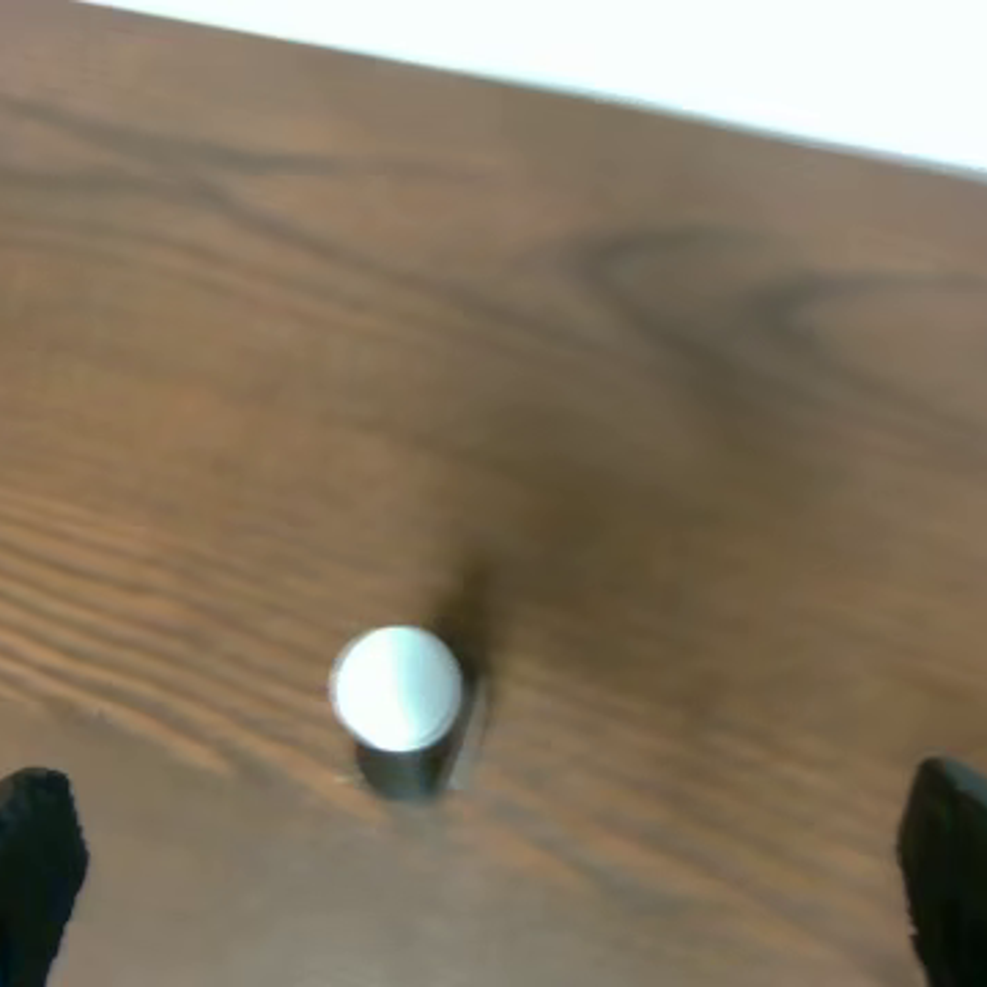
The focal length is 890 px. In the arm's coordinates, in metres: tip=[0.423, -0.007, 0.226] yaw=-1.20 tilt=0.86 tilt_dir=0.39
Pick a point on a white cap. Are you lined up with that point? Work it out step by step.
White cap: at (398, 675)
Going straight down, the gripper lands at: (475, 856)
Error right in the picture ≈ -0.019 m
Error up in the picture ≈ 0.040 m
Picture right, in the arm's axes = (cos(yaw), sin(yaw)) = (cos(-1.20), sin(-1.20)) = (0.362, -0.932)
Picture up, in the arm's axes = (-sin(yaw), cos(yaw)) = (0.932, 0.362)
Move = error right * picture right + error up * picture up = -0.019 * (0.362, -0.932) + 0.040 * (0.932, 0.362) = (0.030, 0.032) m
Goal = tip + move = (0.423, -0.007) + (0.030, 0.032) = (0.453, 0.025) m
Distance to move = sqrt(0.030^2 + 0.032^2) = 0.044 m
Lined up (within 0.02 m)? 0.044 >= 0.02, so no
